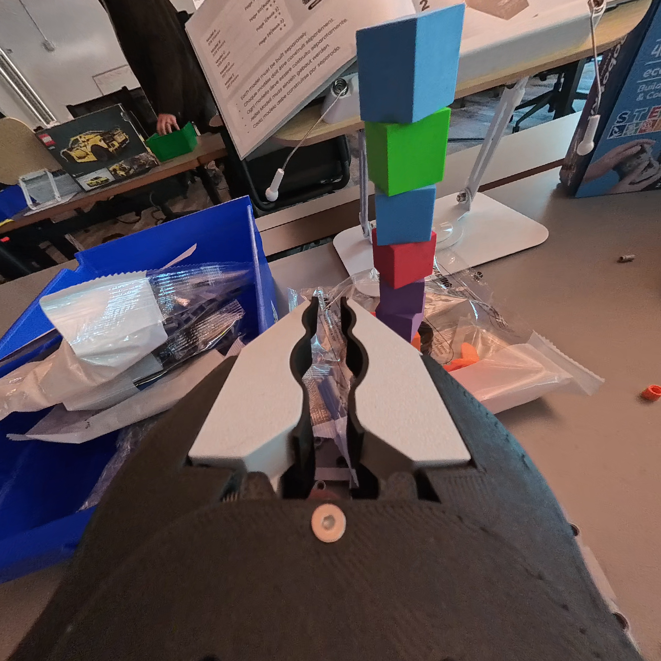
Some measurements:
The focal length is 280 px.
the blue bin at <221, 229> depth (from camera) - 33 centimetres
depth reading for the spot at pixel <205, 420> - 7 centimetres
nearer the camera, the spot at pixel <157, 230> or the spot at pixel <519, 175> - the spot at pixel <157, 230>
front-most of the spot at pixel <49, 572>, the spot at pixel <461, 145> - the spot at pixel <49, 572>
